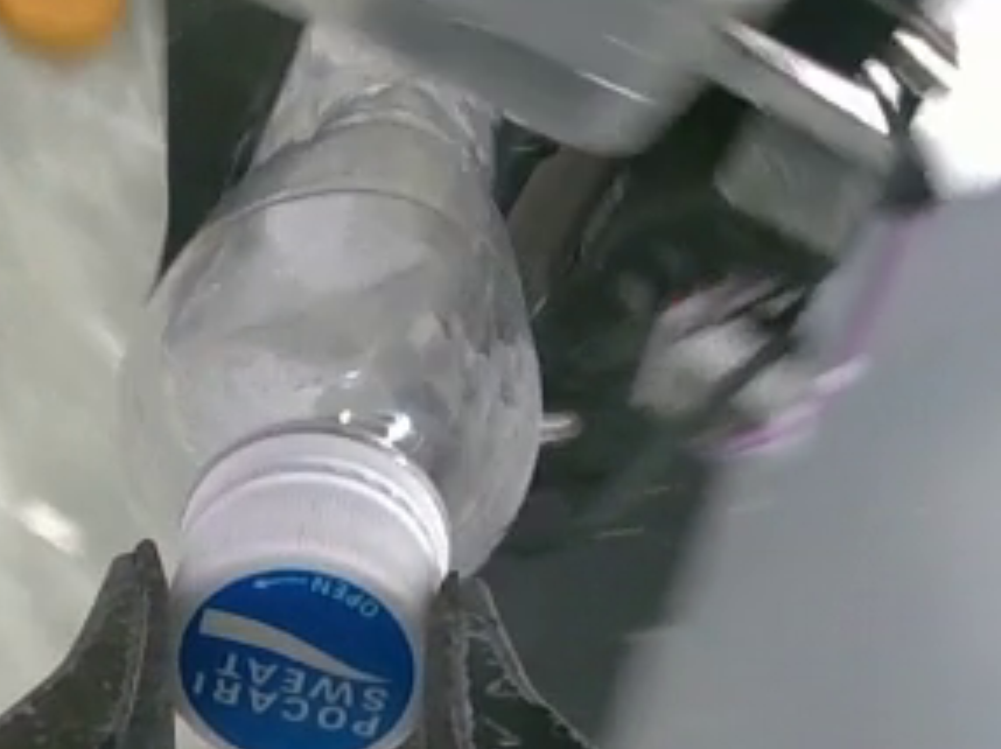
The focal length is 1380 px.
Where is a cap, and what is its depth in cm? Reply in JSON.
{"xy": [309, 572], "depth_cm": 13.2}
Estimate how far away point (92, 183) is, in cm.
38.9
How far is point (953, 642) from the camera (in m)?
0.52
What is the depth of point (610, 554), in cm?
44.7
